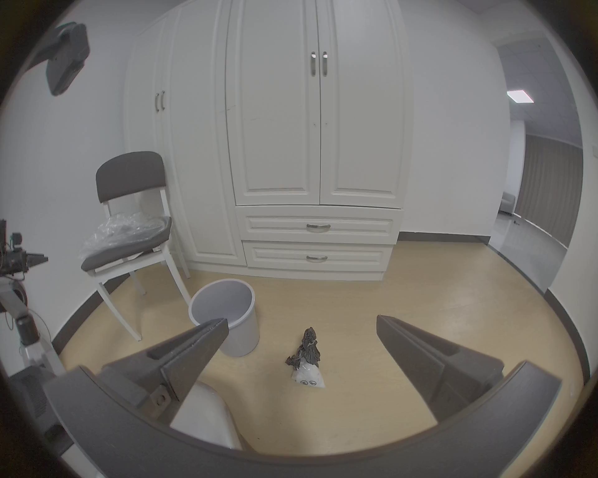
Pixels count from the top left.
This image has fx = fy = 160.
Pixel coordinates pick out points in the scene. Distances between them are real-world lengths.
point (164, 295) ↔ point (285, 315) distance:
74.5 centimetres
point (345, 303) distance from viewpoint:
75.8 centimetres
closer: point (200, 312) or point (389, 248):
Point (200, 312)
which nearer point (164, 295) vs point (316, 182):
Point (316, 182)
point (285, 315) camera depth:
71.0 centimetres
depth at point (368, 171):
61.9 centimetres
